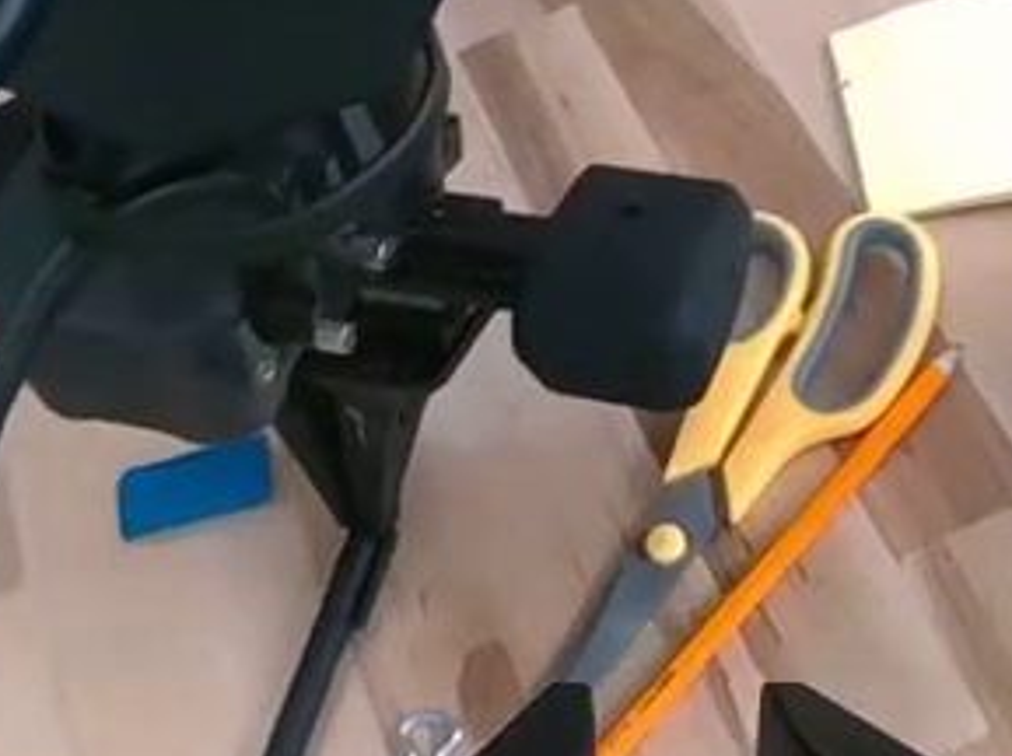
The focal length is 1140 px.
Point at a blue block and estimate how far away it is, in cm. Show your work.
Position in the image: (201, 488)
Edge pixels: (121, 509), (272, 465)
Size in pixels = √((272 − 121)² + (509 − 465)²) = 157 px
True size ≈ 4.6 cm
Depth = focal length × true size ÷ size in pixels = 1140 × 4.6 ÷ 157 = 33.4 cm
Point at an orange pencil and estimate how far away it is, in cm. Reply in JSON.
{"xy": [926, 386], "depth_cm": 30.2}
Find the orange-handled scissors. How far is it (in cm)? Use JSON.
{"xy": [838, 313], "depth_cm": 31.0}
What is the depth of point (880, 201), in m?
0.331
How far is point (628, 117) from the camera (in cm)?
36.3
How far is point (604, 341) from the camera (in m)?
0.214
